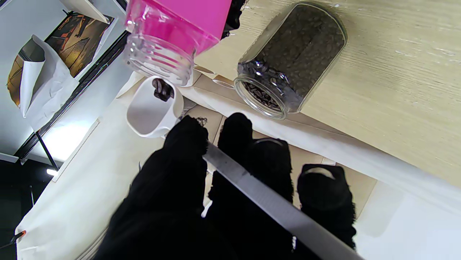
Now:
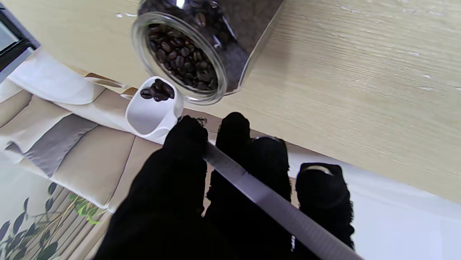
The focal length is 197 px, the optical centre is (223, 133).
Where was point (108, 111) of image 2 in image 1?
[206, 93]
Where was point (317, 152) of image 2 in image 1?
[385, 152]
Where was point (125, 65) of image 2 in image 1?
[221, 62]
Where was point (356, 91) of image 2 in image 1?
[416, 110]
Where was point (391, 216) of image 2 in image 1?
[448, 224]
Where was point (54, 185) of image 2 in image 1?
hidden
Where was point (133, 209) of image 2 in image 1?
on the gripper
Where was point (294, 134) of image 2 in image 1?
[361, 133]
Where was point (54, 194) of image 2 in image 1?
hidden
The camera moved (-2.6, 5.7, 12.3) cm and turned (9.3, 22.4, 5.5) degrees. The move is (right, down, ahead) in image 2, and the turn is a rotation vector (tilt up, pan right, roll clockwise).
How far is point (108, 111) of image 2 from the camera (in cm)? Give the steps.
In image 1: (206, 93)
Lens distortion: small
With the camera's turn undone = (206, 93) rotated by (-9.3, -22.4, -5.5) degrees = (120, 129)
Shift in y = 129 − 111 = 18 px
Pixels from centre = 129 − 133 = -4 px
Depth = (focal length × move down − pixels from centre × move ahead) / shift = (197 × 5.7 − (-4) × 12.3) / 18 = (1122.9 − (-49.2)) / 18 = 1172.1 / 18 = 65.1 cm
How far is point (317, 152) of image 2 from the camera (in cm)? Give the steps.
In image 1: (385, 152)
Lens distortion: small
With the camera's turn undone = (385, 152) rotated by (-9.3, -22.4, -5.5) degrees = (287, 169)
Shift in x = 287 − 317 = -30 px
Pixels from centre = 287 − 223 = 64 px
Depth = (focal length × move right − pixels from centre × move ahead) / shift = (197 × (-2.6) − 64 × 12.3) / (-30) = (-512.2 − 787.2) / (-30) = -1299.4 / (-30) = 43.3 cm
